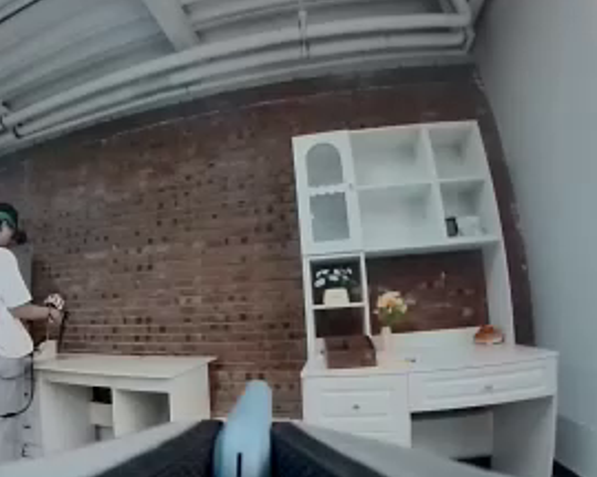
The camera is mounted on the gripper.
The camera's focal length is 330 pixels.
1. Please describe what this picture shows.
The picture shows a room with a brick wall, a white desk with a hutch holding flowers and small items, a lower pale table, and a person partly visible at the left edge.
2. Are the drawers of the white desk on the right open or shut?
Shut
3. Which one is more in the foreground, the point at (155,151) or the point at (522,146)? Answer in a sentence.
It looks like the point at (522,146) is nearer.
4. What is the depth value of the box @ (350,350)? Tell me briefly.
Close to 1.28 m.
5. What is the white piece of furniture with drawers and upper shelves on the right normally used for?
Working or studying, and storage
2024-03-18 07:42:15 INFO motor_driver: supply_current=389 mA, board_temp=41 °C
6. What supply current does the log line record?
389 mA
